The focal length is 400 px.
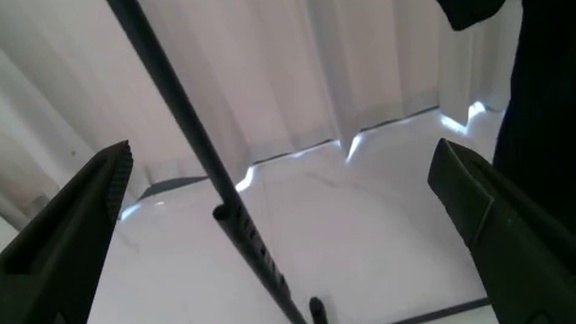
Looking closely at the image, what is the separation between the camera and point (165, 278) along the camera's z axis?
1292 millimetres

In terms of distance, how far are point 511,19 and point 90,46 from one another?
118.9 cm

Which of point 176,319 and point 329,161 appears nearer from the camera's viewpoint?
point 176,319

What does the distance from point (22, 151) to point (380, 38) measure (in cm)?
123.3

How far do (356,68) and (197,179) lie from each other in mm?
719

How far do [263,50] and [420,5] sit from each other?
0.461 meters

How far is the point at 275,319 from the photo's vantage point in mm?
1118

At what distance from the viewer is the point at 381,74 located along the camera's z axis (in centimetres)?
132.3

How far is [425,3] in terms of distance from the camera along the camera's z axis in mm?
1149

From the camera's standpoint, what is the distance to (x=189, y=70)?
1.146m

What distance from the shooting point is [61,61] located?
3.463ft

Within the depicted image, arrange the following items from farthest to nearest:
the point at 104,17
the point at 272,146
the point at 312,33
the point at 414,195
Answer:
1. the point at 272,146
2. the point at 414,195
3. the point at 312,33
4. the point at 104,17

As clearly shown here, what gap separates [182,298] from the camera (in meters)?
1.230

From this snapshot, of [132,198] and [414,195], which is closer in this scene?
[414,195]

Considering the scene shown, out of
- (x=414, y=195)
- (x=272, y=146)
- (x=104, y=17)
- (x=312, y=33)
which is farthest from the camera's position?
(x=272, y=146)

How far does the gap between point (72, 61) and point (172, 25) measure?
311 mm

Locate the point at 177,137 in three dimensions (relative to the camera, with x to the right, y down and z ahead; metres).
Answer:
(-0.392, -0.087, 1.366)

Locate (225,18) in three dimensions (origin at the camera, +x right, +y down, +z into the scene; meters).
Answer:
(-0.171, -0.391, 1.064)

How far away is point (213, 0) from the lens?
3.344 feet

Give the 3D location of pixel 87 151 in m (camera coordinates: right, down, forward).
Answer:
(-0.681, -0.034, 1.280)

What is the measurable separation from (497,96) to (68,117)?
1406 millimetres

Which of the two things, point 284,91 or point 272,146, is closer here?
point 284,91

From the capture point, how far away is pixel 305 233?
1.280 m
